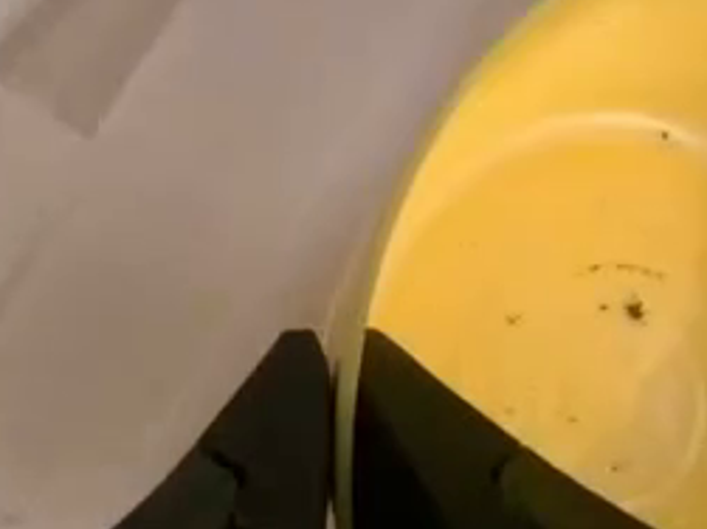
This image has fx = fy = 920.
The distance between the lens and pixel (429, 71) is 224mm.
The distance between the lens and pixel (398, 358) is 97mm.
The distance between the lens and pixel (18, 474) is 199mm.
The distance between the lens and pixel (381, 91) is 222mm.
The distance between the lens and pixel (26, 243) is 203mm.
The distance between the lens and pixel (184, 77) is 213mm.
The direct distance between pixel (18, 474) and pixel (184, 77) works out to 99mm.
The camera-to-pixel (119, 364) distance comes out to 205mm.
